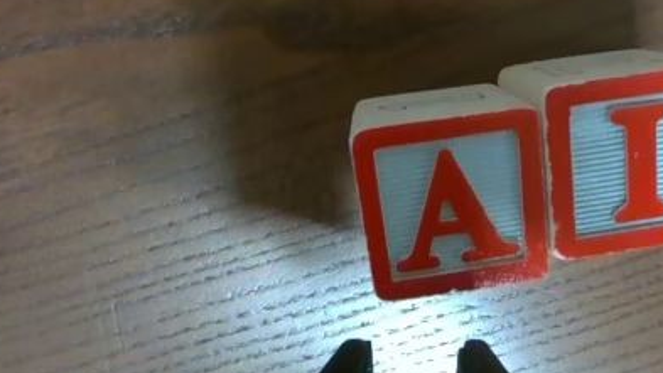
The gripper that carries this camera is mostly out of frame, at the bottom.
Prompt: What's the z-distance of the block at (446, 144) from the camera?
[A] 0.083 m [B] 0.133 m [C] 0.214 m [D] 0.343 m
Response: A

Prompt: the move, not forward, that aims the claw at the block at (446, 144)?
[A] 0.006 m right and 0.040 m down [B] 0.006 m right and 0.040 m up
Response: B

